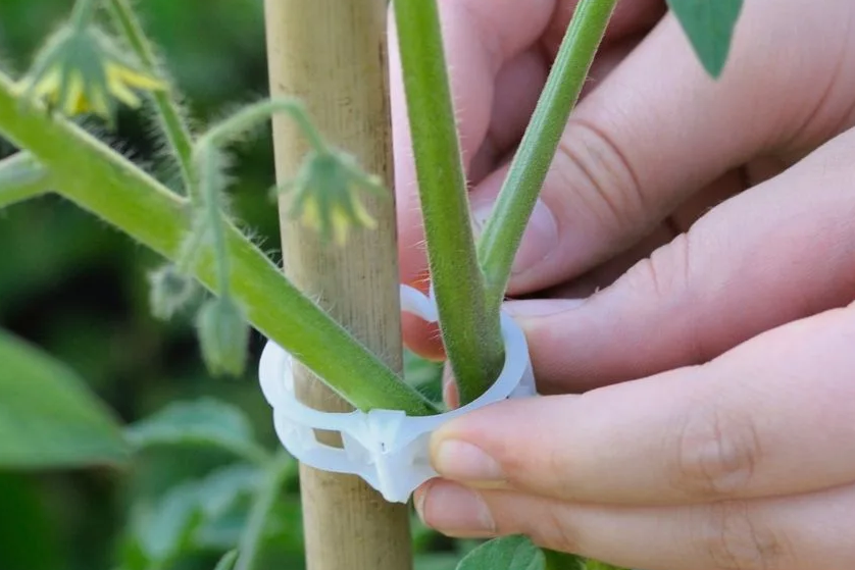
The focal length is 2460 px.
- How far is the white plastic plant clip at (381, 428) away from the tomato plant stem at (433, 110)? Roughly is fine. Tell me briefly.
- About 48 millimetres, straight-line.
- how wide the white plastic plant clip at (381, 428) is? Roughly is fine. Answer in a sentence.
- It measures about 29 millimetres.
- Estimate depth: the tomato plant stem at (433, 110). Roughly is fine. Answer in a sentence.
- That's 302 millimetres.
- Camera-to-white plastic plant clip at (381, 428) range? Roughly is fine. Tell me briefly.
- Approximately 328 millimetres.
